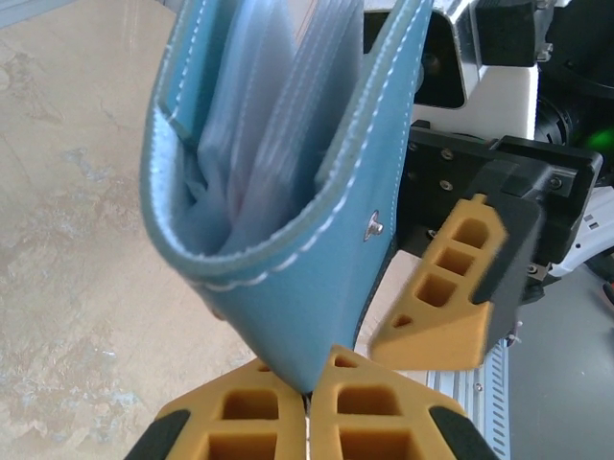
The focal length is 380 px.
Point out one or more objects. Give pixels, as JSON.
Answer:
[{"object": "snap button", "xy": [374, 225]}]

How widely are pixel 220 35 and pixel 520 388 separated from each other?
0.623 m

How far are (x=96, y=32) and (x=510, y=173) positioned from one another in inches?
25.00

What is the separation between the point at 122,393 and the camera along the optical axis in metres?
0.326

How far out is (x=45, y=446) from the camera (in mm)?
287

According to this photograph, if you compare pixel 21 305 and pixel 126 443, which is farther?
pixel 21 305

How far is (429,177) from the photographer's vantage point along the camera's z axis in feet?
0.538

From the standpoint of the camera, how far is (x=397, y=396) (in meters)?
0.068

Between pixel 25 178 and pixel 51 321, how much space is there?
0.164m

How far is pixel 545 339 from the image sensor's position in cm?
61.1

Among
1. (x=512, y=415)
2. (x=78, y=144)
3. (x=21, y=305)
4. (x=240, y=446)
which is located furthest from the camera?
(x=512, y=415)

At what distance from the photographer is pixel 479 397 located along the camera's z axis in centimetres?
48.8

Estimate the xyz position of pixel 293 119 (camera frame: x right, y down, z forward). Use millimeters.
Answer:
(-2, -20, 68)

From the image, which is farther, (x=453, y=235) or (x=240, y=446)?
(x=453, y=235)

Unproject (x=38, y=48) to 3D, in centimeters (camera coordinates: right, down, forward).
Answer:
(-35.2, -23.9, 49.3)

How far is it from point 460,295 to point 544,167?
6.0 centimetres

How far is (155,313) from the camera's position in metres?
0.375

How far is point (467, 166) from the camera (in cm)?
15.1
